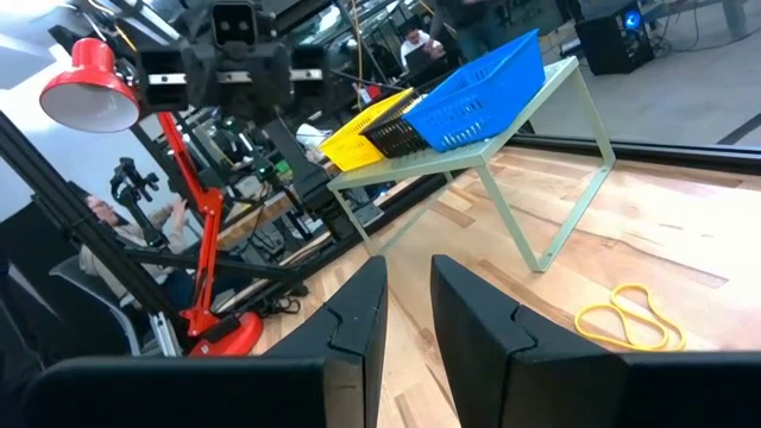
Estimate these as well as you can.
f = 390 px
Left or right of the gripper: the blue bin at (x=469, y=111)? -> right
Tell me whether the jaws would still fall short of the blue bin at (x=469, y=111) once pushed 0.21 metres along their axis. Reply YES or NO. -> YES
